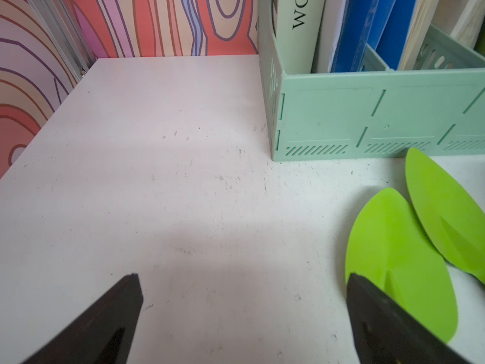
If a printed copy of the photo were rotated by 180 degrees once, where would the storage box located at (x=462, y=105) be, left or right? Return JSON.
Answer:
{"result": "left"}
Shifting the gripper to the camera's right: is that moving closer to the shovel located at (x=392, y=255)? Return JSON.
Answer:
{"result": "yes"}
